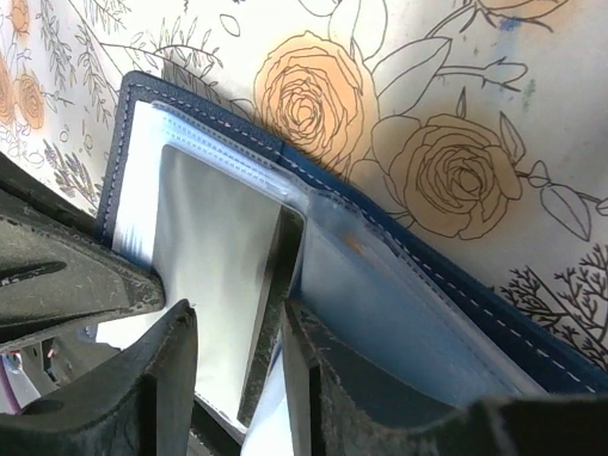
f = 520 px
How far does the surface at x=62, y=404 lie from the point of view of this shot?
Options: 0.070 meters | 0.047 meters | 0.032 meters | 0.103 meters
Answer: 0.070 meters
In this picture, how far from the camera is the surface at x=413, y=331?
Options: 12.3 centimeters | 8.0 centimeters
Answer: 12.3 centimeters
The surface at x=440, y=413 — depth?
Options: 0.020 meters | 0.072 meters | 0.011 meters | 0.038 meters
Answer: 0.072 meters
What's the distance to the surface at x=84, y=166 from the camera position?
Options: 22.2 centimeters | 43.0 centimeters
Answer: 22.2 centimeters
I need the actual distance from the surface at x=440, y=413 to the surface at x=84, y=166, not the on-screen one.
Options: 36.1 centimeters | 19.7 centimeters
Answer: 19.7 centimeters
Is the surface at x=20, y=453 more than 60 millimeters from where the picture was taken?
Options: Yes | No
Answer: No
